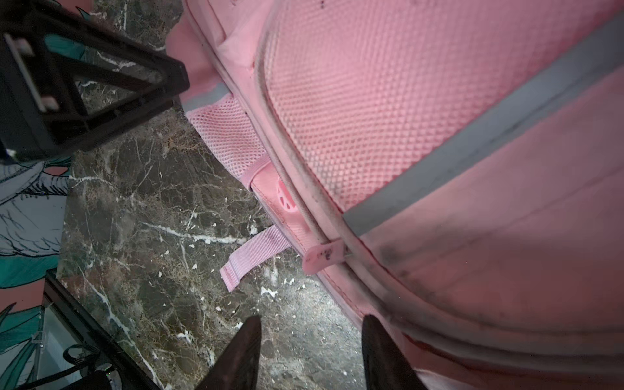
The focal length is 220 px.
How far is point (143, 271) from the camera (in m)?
0.30
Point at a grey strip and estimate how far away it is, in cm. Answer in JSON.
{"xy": [547, 99], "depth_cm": 5.6}
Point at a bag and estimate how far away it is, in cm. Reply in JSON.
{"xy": [417, 127], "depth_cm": 7.0}
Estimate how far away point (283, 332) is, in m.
0.20
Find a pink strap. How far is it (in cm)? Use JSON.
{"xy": [269, 242], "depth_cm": 21.0}
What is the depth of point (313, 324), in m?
0.19
